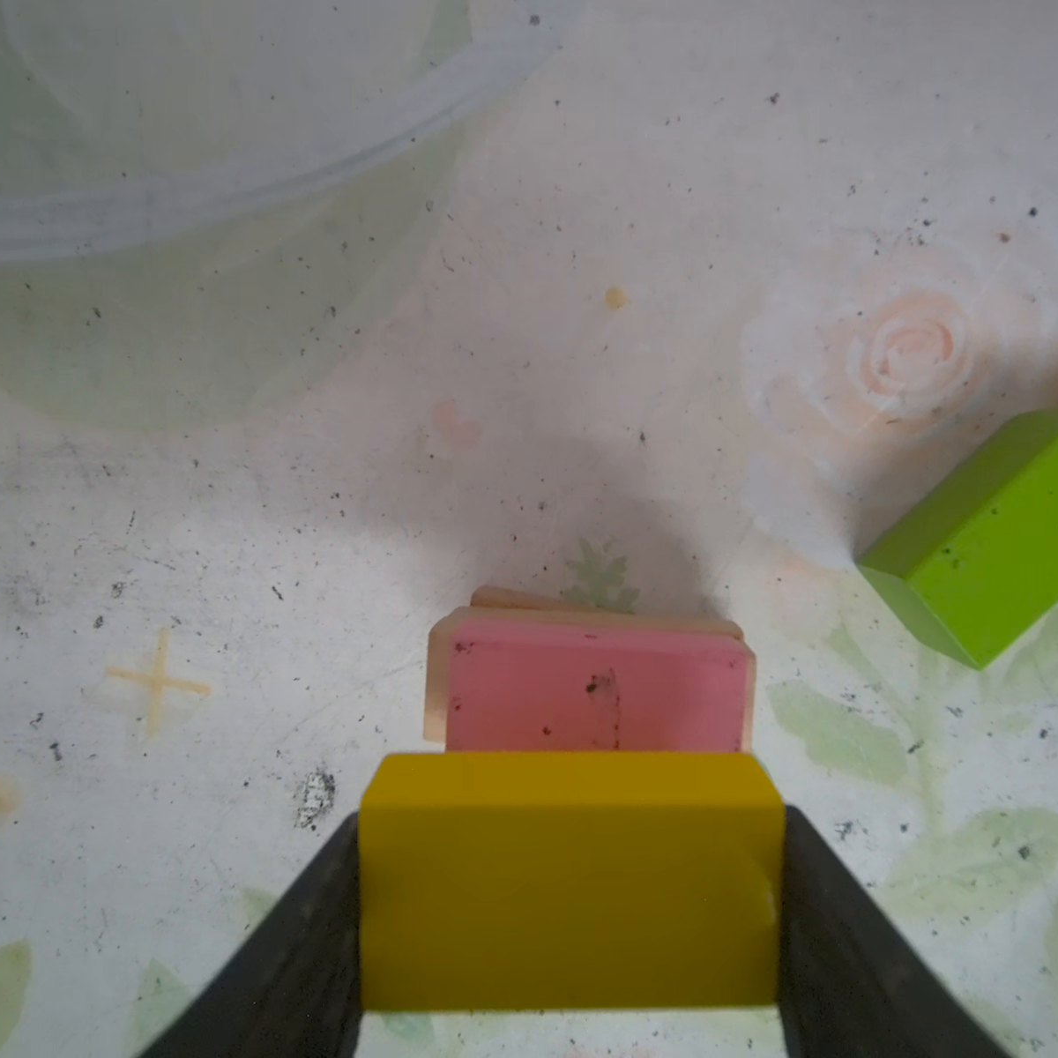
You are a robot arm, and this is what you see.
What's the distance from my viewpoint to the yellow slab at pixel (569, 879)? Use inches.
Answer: Its depth is about 3 in.
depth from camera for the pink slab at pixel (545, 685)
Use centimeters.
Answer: Approximately 12 cm.
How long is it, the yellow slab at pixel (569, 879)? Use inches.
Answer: Probably 2 in.
